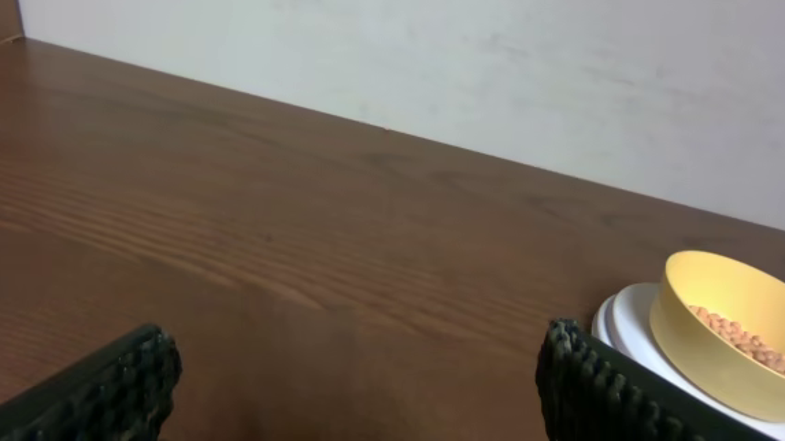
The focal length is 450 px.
distance camera the pale yellow bowl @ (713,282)
Give it in mm.
Close to 334 millimeters.
Is the pale yellow bowl to your left, gripper-wise? (Y/N)
N.
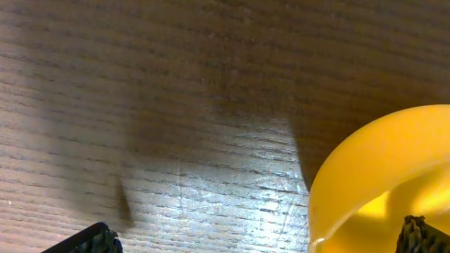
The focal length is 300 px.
distance camera the bright yellow scoop
Give it in mm.
Close to 53 millimeters.
Is the bright yellow scoop to your left, gripper-wise? (Y/N)
N.
